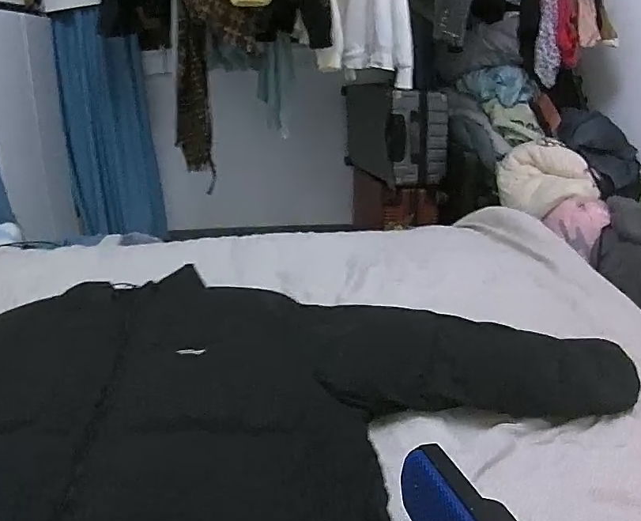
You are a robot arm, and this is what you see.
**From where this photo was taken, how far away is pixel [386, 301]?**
80.7 cm

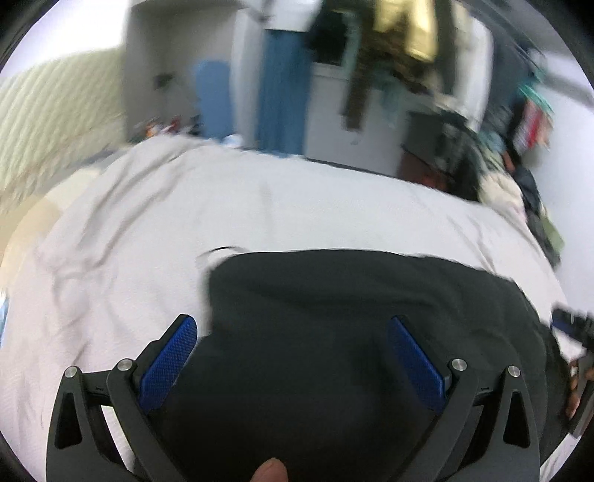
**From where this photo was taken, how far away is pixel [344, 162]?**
216.3 cm

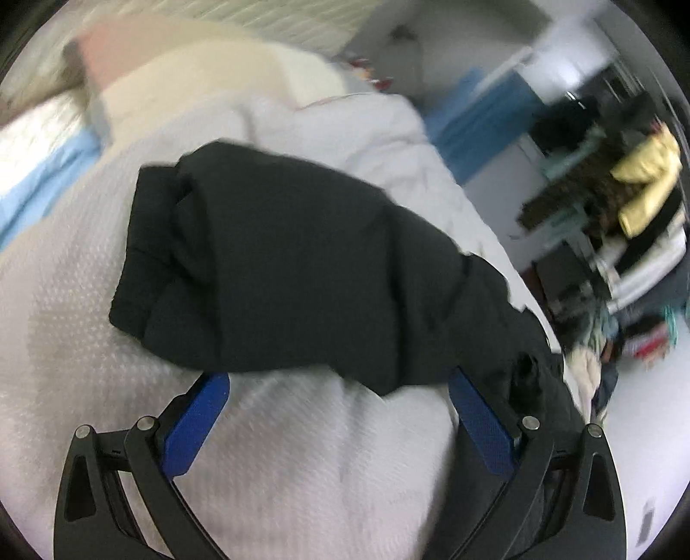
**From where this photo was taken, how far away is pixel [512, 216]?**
186.3 cm

